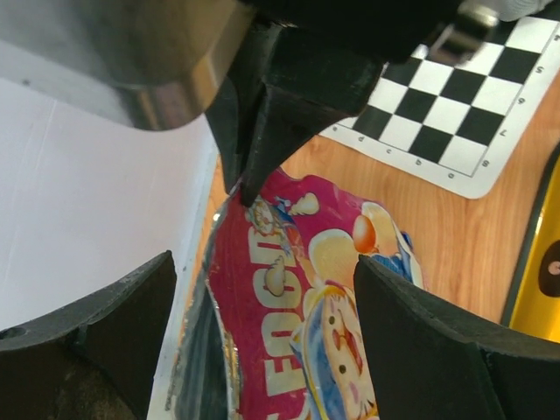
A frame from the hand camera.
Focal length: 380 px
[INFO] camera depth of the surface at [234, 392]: 147 millimetres
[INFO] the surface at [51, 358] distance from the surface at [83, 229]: 390 millimetres
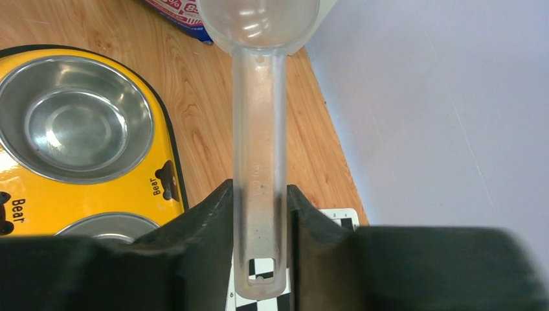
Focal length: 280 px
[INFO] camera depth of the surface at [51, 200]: 251 millimetres
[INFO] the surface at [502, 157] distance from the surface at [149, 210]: 545 millimetres
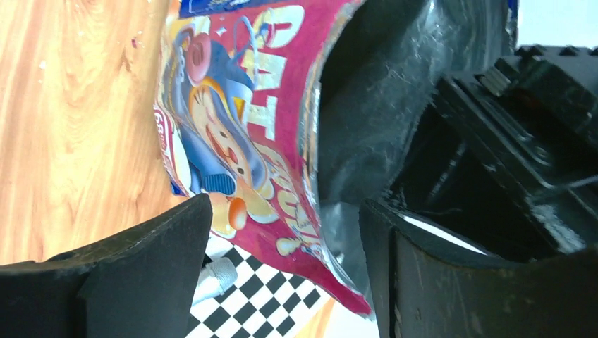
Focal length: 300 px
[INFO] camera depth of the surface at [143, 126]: 355 millimetres
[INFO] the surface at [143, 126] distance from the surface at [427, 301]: 363 millimetres
